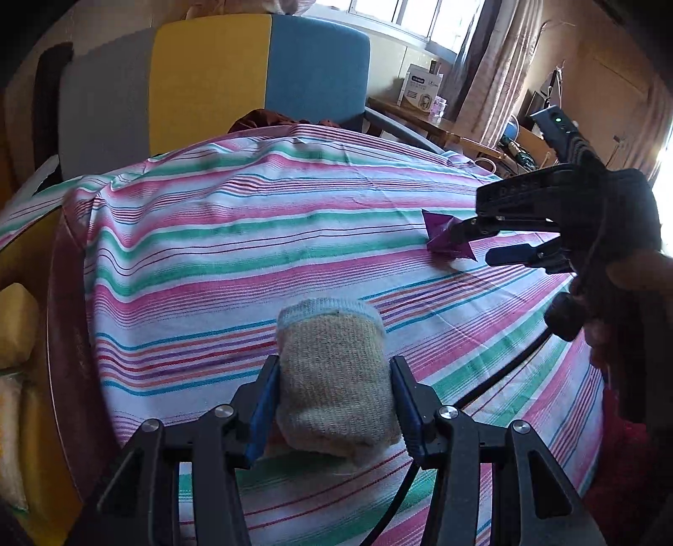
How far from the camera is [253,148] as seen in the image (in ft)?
0.951

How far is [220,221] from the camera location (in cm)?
20.9

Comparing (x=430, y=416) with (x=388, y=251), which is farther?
(x=388, y=251)

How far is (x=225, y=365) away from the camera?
131 mm

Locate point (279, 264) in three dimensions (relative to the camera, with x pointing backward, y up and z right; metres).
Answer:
(-0.191, 0.022, -0.041)

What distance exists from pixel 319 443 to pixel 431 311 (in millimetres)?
139

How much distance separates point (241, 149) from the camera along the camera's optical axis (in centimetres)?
28.6

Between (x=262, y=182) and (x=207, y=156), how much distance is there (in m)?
0.093

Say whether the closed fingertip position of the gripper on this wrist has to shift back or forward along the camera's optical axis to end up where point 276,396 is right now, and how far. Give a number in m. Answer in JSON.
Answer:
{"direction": "back", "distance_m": 0.032}

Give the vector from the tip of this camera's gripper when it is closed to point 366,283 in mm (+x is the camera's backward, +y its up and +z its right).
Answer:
(-67, 43, 25)

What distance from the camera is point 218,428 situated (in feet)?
0.213

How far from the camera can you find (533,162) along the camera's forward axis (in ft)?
4.233

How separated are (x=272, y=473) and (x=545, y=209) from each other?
20.8 cm

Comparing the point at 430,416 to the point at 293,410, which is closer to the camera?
the point at 430,416

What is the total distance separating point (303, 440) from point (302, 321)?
0.168 feet

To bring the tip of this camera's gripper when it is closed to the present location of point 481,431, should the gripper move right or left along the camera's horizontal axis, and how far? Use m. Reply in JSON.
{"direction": "right", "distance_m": 0.050}

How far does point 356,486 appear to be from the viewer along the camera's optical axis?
10.1 centimetres

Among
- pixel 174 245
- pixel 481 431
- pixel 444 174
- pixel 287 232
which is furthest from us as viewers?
pixel 444 174

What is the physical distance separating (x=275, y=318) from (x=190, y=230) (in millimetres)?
114

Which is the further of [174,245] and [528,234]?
[528,234]

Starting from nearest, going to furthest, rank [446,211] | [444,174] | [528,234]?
[446,211] → [528,234] → [444,174]

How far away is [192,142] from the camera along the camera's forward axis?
0.622m

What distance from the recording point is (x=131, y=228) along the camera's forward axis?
0.192m

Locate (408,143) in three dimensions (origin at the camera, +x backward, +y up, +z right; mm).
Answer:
(-666, 456, 226)

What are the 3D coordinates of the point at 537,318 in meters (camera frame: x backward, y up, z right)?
(-0.219, -0.027, 0.224)

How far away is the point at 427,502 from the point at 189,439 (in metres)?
0.121

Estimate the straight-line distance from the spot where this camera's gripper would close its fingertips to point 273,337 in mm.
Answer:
42
